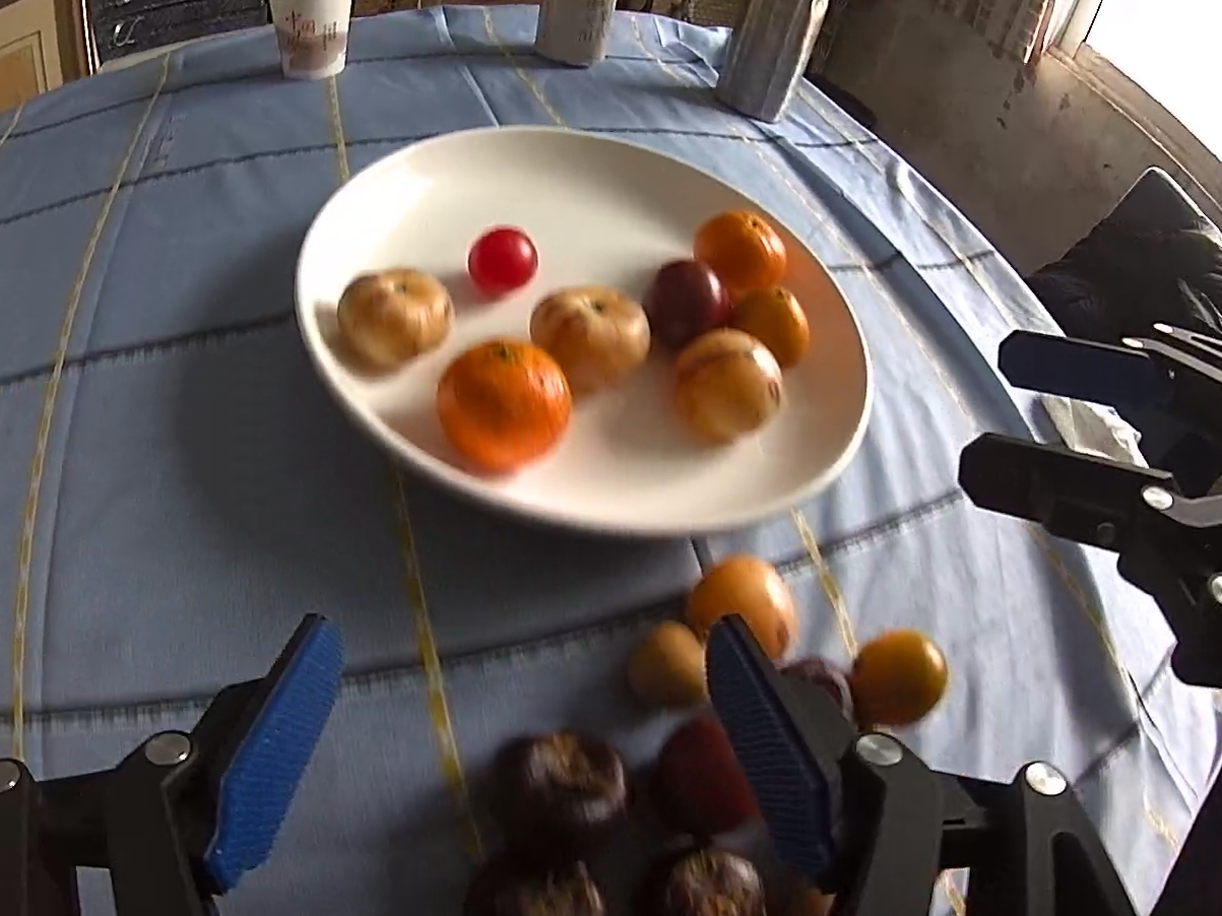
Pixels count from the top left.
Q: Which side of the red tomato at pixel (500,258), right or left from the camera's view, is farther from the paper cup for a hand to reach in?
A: right
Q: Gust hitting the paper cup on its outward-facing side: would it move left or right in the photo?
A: right
